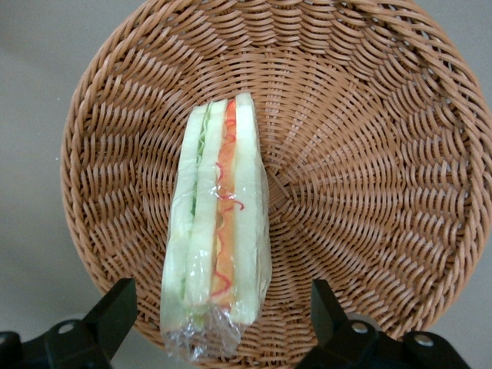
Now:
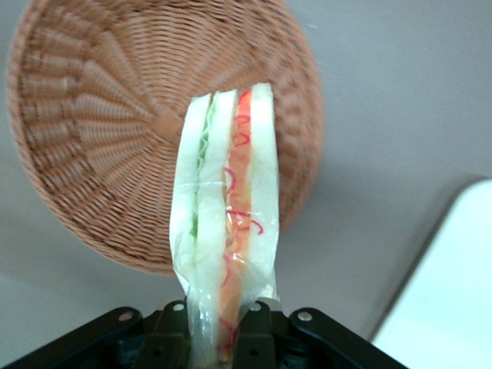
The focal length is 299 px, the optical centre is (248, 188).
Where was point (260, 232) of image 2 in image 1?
moved
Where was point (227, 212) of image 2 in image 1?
moved
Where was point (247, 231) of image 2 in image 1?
moved
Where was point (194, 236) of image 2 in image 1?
moved
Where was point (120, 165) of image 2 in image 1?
hidden
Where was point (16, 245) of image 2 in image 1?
[18, 289]
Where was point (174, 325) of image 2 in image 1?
on the gripper
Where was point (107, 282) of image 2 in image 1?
[128, 350]
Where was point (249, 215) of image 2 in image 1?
moved
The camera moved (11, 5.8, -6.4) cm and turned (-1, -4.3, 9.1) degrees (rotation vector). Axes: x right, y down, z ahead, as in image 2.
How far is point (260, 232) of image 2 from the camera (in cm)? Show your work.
Match in image 1: it moved, so can't triangulate
Depth ≈ 13.0 cm
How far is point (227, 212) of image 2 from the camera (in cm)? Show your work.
Match in image 1: it moved, so can't triangulate
Depth ≈ 13.3 cm
